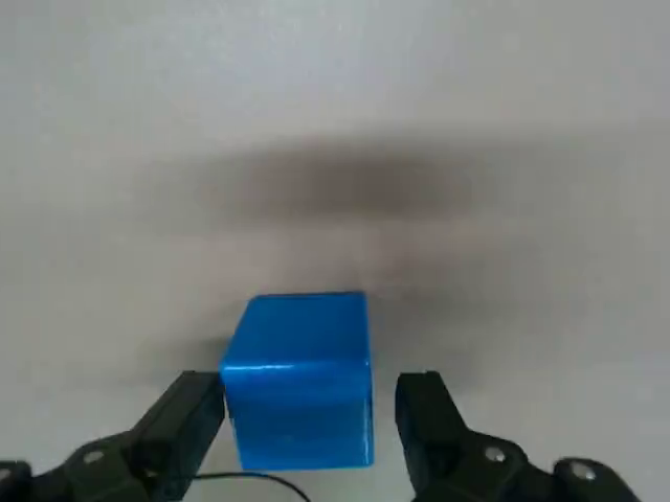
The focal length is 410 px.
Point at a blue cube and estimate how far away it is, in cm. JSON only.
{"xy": [296, 371], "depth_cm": 12.9}
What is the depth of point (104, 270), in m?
0.173
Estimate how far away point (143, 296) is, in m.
0.177
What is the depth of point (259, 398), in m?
0.133
